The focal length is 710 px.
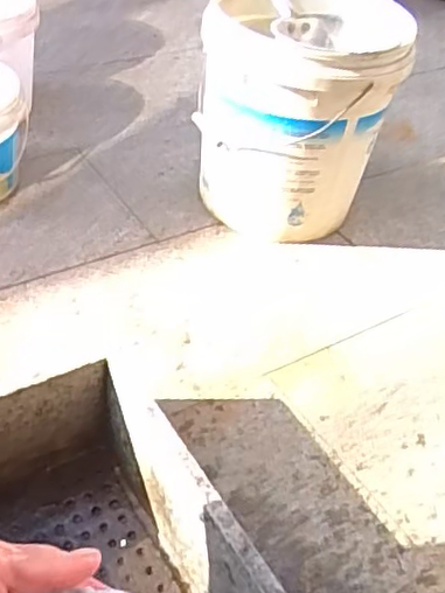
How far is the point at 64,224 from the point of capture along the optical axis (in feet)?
3.79

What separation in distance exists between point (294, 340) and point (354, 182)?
0.30 m

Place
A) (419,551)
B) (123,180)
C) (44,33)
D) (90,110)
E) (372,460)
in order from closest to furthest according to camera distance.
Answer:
(419,551) < (372,460) < (123,180) < (90,110) < (44,33)

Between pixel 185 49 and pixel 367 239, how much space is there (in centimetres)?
78.2

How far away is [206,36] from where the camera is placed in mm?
1040

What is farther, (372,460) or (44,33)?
(44,33)

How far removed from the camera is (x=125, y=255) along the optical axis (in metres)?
1.12

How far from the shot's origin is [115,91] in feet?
4.99

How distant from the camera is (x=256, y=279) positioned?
3.677ft

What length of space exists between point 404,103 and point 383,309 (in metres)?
0.75

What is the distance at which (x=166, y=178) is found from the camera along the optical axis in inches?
50.95

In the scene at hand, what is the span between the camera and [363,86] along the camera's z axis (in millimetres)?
997

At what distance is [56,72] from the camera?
1.57 meters

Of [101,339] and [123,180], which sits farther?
[123,180]

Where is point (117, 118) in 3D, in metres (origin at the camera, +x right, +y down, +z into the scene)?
(-0.216, -0.367, 1.431)

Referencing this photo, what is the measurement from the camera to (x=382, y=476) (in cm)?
88.0

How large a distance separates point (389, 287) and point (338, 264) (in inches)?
3.57

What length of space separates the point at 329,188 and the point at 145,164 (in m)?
0.38

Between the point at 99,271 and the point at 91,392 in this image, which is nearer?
the point at 91,392

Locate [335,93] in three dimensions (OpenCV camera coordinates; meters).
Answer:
(0.160, -0.286, 0.992)

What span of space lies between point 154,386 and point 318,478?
23.2 cm

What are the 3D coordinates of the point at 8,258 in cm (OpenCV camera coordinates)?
(-32.8, -5.9, 107.3)

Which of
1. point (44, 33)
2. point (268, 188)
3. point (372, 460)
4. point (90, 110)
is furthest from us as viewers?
point (44, 33)
